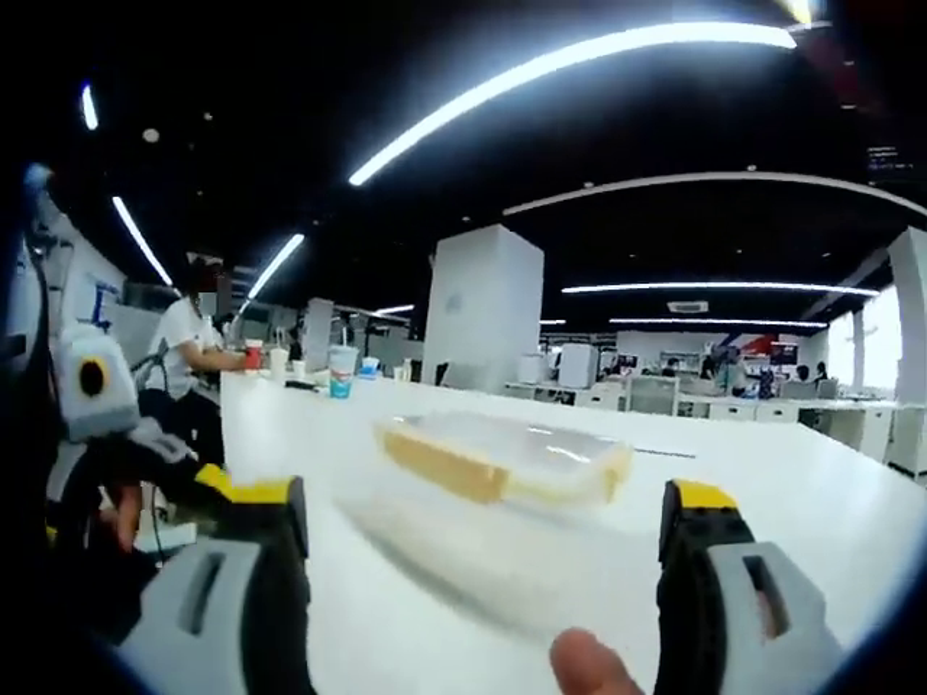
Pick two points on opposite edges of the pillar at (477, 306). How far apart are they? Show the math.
Real size ≈ 142.1 cm
Edge pixels: (429, 300), (540, 314)
Size in the image = √((540 - 429)² + (314 - 300)²) = 112 px
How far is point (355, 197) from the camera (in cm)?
302.4
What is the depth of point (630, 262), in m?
4.051
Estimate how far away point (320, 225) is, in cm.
355.0
